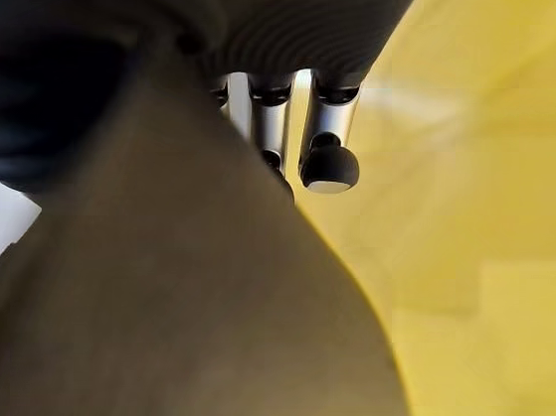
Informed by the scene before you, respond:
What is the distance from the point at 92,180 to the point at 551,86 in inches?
10.86

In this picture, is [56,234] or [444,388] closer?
[56,234]

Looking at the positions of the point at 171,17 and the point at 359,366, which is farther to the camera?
the point at 359,366

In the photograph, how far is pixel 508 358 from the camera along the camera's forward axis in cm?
20.0

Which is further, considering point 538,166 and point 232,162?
point 538,166

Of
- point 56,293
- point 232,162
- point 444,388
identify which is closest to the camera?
point 56,293

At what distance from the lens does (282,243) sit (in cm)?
7.5

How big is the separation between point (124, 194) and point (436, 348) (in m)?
0.215

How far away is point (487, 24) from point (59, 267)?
0.897 feet

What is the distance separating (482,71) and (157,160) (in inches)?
9.71

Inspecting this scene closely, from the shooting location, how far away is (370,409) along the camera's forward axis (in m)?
0.072

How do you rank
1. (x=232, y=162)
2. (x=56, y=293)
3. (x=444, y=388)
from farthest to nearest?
(x=444, y=388) → (x=232, y=162) → (x=56, y=293)

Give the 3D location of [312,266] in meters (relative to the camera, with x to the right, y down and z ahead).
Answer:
(0.008, 0.015, 0.078)

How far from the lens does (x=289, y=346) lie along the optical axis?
0.065 m

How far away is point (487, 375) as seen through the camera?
19.9 cm

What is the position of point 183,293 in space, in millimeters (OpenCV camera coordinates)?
(-18, 16, 57)

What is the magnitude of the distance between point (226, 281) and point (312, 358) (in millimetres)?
26

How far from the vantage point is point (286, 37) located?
0.208 ft

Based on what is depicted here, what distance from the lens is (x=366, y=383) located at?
2.93 inches

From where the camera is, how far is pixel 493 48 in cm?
22.3

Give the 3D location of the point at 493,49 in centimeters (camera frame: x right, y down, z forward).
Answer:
(14.2, -10.5, 22.4)

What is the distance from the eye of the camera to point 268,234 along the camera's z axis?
0.073 meters
